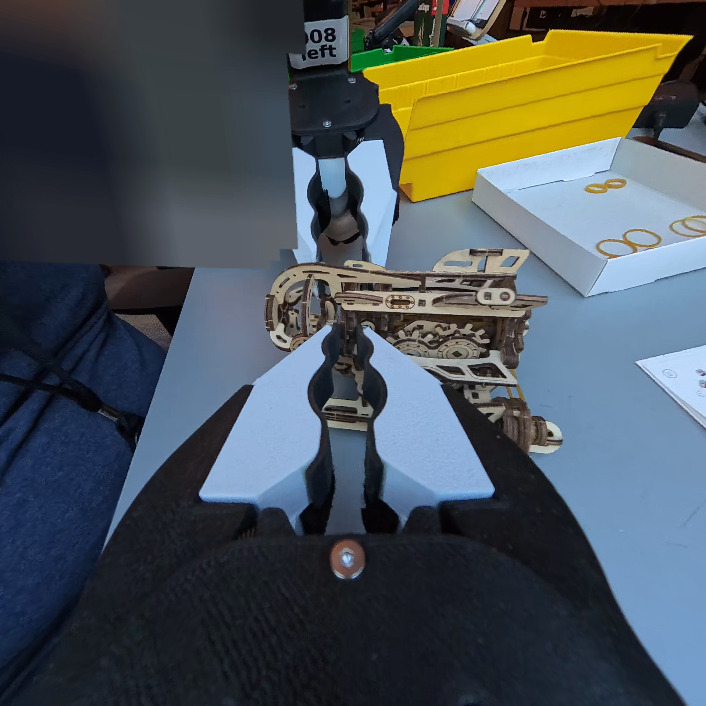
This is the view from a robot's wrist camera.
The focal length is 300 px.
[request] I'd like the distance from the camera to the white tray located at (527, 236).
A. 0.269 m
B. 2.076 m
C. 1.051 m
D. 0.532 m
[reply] A. 0.269 m
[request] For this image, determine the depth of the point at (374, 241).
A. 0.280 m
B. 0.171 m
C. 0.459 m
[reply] B. 0.171 m
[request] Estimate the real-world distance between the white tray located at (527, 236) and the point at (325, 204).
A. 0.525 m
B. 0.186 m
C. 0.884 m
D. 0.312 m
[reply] B. 0.186 m
